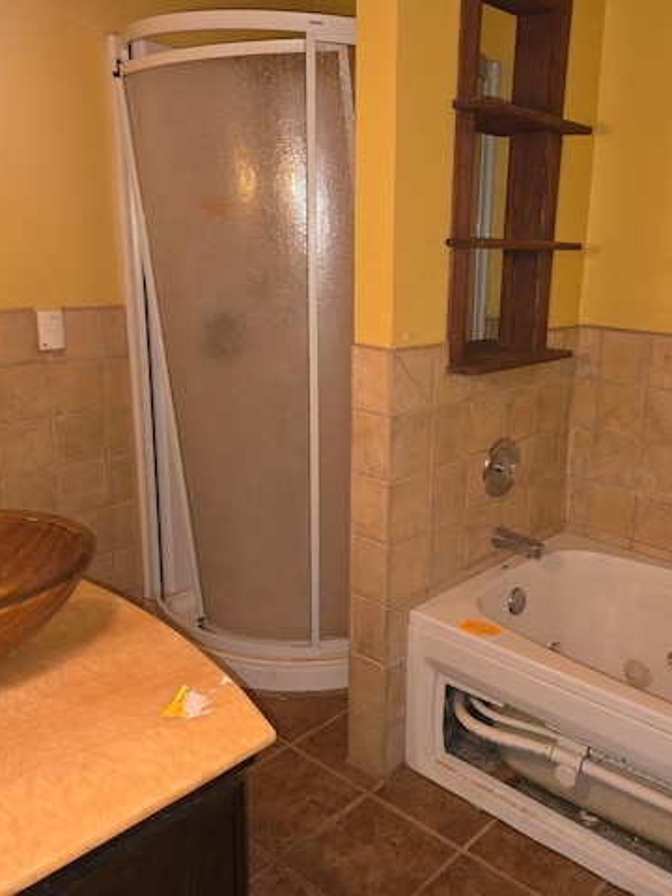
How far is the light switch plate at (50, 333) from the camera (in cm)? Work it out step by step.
Endpoints: (49, 309), (52, 351)
Real size ≈ 12.2 cm
Apparent size = √((52 − 49)² + (351 − 309)²) = 42 px
Focal length ≈ 760 px
Depth = focal length × real size / apparent size = 760 × 12.2 / 42 = 220.8 cm
